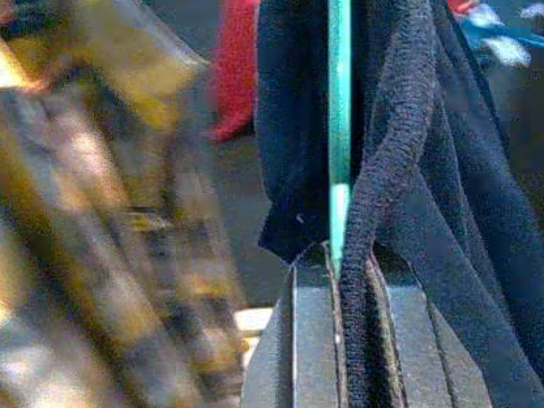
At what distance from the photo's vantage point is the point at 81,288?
15.47 inches

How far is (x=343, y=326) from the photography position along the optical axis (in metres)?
0.082

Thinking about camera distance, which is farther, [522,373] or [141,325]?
[141,325]

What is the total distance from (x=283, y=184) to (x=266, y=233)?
1.6 cm

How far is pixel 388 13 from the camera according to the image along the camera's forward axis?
0.339 ft

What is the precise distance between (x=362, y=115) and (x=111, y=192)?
1.179 ft

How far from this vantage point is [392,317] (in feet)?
0.256

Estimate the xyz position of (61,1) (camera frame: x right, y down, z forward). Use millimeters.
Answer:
(-147, -142, 372)

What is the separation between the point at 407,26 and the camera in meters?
0.100

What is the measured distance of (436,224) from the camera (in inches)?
4.48

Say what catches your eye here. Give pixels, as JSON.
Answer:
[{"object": "dark garment", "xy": [432, 144]}]

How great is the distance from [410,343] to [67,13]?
381 mm

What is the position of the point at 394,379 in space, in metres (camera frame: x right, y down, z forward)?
(0.017, 0.024, 0.071)

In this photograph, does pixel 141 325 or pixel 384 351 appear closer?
pixel 384 351

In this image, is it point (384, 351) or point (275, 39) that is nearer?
point (384, 351)

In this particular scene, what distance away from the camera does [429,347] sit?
0.074 meters

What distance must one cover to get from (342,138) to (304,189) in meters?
0.033

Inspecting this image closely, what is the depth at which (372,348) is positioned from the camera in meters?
0.080
